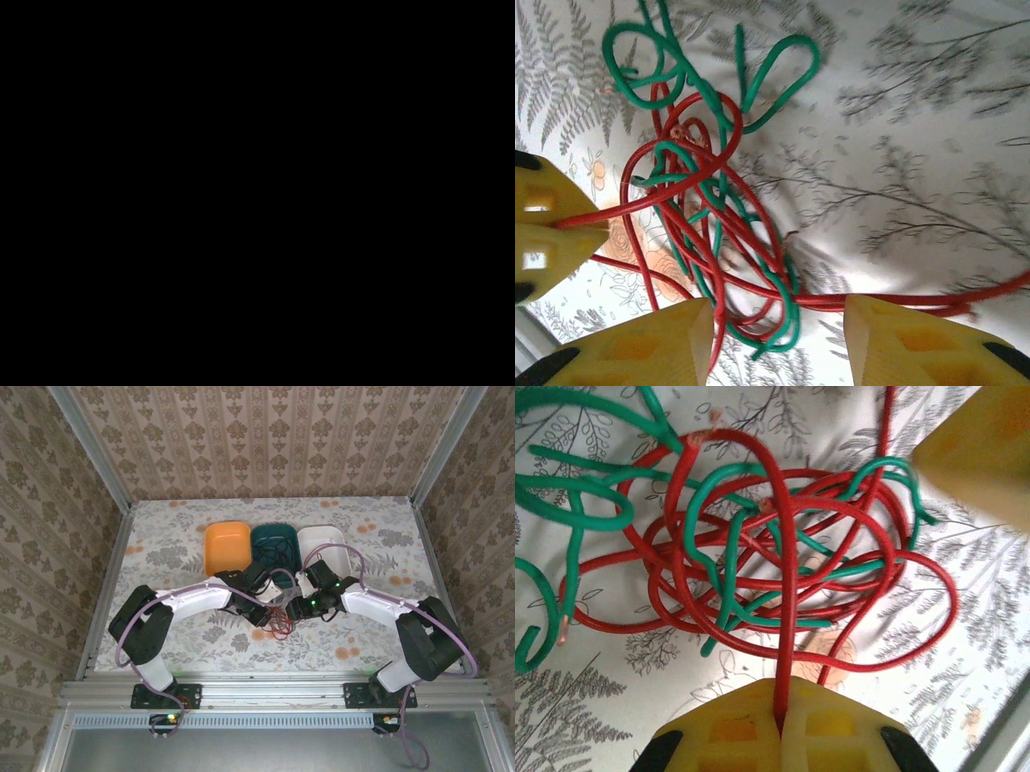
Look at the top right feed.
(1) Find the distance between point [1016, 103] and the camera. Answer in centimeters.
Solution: Its depth is about 9.5 centimeters.
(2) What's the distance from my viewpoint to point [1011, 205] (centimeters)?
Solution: That's 9.8 centimeters.
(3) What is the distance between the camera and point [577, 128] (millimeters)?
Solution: It's about 189 millimeters away.
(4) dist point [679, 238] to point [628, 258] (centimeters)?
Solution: Looks like 6.1 centimeters.
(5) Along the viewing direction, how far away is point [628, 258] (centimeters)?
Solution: 18.4 centimeters from the camera.
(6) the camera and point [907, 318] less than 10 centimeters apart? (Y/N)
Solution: Y.
